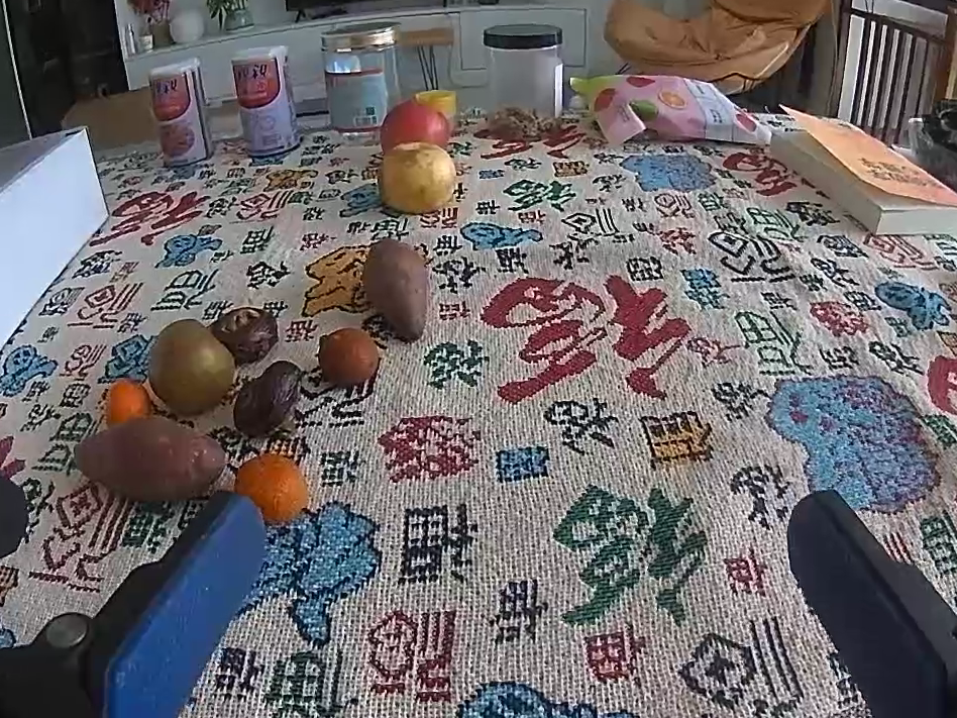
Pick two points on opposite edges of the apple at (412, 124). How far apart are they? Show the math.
Real span ≈ 6.4 cm
Endpoints: (381, 127), (448, 121)
Span in pixels = √((448 - 381)² + (127 - 121)²) = 67 px
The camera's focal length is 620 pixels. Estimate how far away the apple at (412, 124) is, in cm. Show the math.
Distance = focal length × real span / span in pixels = 620 × 6.4 / 67 = 59.2 cm
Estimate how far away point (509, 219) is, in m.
0.492
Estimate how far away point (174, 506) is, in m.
0.252
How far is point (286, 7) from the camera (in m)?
2.693
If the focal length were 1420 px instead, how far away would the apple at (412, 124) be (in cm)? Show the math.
Distance = focal length × real span / span in pixels = 1420 × 6.4 / 67 = 135.6 cm
